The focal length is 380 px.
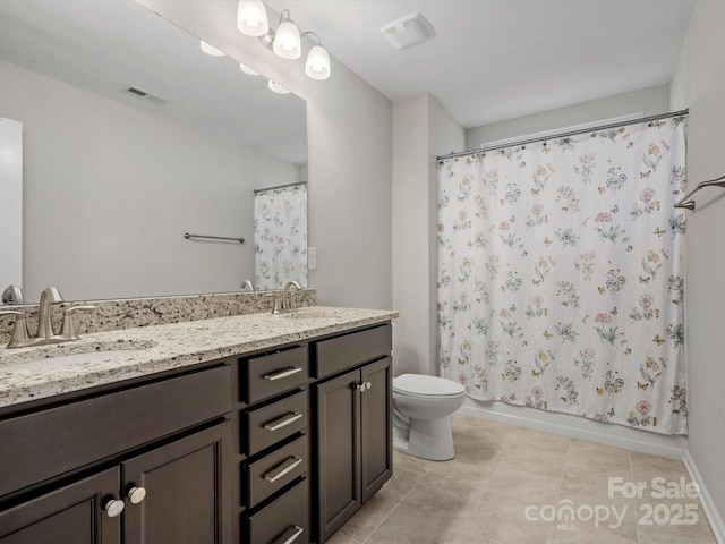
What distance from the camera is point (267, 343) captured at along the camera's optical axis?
115 centimetres

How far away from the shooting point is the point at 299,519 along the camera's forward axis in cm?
128

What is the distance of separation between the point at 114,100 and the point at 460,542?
82.7 inches

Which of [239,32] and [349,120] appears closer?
[239,32]

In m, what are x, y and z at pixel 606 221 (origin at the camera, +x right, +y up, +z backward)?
(1.49, 0.31, -2.33)

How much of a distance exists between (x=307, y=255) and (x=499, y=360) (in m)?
1.55

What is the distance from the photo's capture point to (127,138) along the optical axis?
4.52 ft

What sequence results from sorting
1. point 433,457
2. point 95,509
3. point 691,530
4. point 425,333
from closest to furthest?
point 95,509 < point 691,530 < point 433,457 < point 425,333

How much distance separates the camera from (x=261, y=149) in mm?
1910

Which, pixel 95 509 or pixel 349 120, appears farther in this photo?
pixel 349 120

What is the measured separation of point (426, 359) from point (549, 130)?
2.12 meters

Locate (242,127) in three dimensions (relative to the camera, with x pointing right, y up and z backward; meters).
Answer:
(-0.57, 0.69, -1.82)

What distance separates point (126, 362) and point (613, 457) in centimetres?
254

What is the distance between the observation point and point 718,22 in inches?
60.0

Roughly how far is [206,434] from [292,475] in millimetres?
407

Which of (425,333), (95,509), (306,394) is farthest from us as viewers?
(425,333)

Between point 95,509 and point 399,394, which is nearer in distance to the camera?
point 95,509

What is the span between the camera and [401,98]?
2.85 m

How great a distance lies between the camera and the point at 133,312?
1365mm

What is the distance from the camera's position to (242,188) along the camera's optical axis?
1.82 m

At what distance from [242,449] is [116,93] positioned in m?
1.28

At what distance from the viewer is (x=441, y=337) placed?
2.89 metres

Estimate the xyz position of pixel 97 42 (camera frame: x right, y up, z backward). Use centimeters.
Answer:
(-92, 80, -133)
